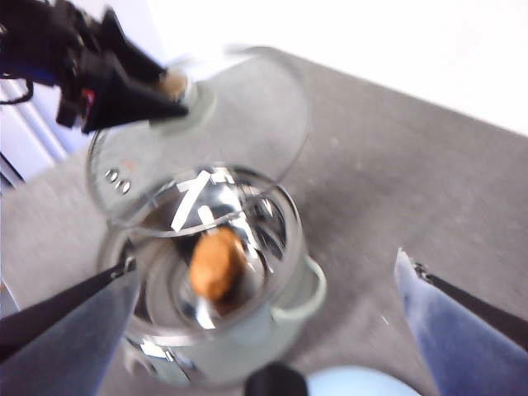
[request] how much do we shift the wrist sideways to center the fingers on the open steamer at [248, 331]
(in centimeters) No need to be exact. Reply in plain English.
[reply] The sideways correction needed to align the end effector with the open steamer at [248, 331] is 2 centimeters to the left.
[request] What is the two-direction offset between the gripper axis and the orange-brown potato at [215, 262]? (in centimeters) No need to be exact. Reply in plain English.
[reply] To center the orange-brown potato at [215, 262] on the tool axis, the gripper moves 6 centimeters to the left and 16 centimeters down.
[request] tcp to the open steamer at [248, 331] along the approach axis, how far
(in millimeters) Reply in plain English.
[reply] Depth-wise, along the approach, the open steamer at [248, 331] lies in front of the fingers by 180 millimeters.
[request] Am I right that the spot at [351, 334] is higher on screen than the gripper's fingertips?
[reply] No.
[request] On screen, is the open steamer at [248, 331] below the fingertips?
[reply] Yes.
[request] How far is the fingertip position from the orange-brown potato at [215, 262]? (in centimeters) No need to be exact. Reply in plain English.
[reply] The Euclidean distance from the gripper fingertips to the orange-brown potato at [215, 262] is 31 centimeters.
